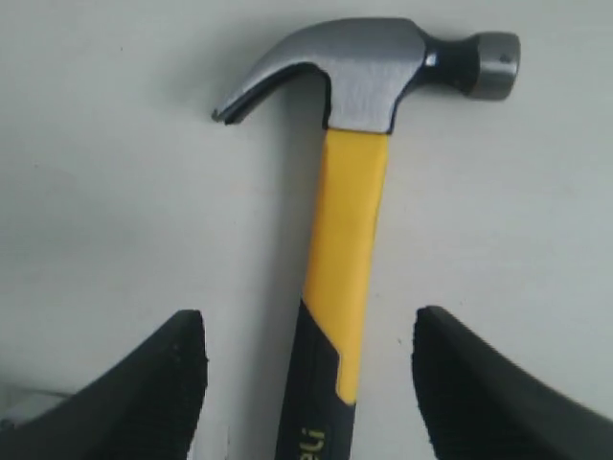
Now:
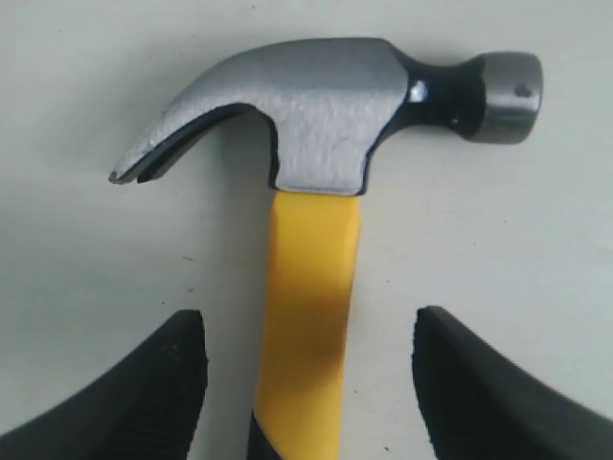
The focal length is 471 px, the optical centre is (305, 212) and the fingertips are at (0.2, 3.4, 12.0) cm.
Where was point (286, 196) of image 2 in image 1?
[335, 133]
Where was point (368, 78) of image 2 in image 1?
[396, 46]
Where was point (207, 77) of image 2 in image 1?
[285, 42]
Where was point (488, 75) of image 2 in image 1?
[481, 47]
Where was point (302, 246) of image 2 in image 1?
[345, 168]
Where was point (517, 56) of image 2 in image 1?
[502, 34]
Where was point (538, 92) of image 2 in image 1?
[516, 59]
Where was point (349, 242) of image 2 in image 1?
[378, 171]
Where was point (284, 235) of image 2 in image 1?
[332, 162]
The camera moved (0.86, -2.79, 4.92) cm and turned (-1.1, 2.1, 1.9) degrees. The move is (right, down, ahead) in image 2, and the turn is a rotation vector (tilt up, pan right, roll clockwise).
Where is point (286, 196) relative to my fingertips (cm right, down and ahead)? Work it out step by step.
Match in image 1: (335, 133)
Lens distortion: small
Corrected for the turn = (335, 133) rotated by (1.1, -2.1, -1.9) degrees = (315, 123)
Shift in y = 123 - 196 = -73 px
Pixels from centre = 123 - 212 = -89 px
Depth = (focal length · move down - pixels from centre · move ahead) / shift = (471 · (-2.79) - (-89) · 4.92) / (-73) = (-1314.09 - (-437.88)) / (-73) = -876.21 / (-73) = 12.0 cm
Right of the camera = (x - centre x) · depth / focal length = (286 - 305) · 12.0 / 471 = -0.5 cm
Down from the camera = (y - centre y) · depth / focal length = (196 - 212) · 12.0 / 471 = -0.4 cm
Offset = (right, down, depth) - fingertips = (-0.5, -0.4, 12.0) - (0.2, 3.4, 12.0) = (-0.7, -3.8, 0.0) cm
Would closing now pinch that exact spot? no
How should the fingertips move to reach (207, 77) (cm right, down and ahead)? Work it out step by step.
Match in image 1: (285, 42)
Lens distortion: small
Corrected for the turn = (285, 42) rotated by (1.1, -2.1, -1.9) degrees = (262, 32)
Shift in x = 262 - 207 = 55 px
Pixels from centre = 262 - 305 = -43 px
Depth = (focal length · move right - pixels from centre · move ahead) / shift = (471 · 0.86 - (-43) · 4.92) / 55 = (405.06 - (-211.56)) / 55 = 616.62 / 55 = 11.2 cm
Right of the camera = (x - centre x) · depth / focal length = (207 - 305) · 11.2 / 471 = -2.3 cm
Down from the camera = (y - centre y) · depth / focal length = (77 - 212) · 11.2 / 471 = -3.2 cm
Offset = (right, down, depth) - fingertips = (-2.3, -3.2, 11.2) - (0.2, 3.4, 12.0) = (-2.5, -6.6, -0.8) cm
Would closing now pinch that exact spot? no
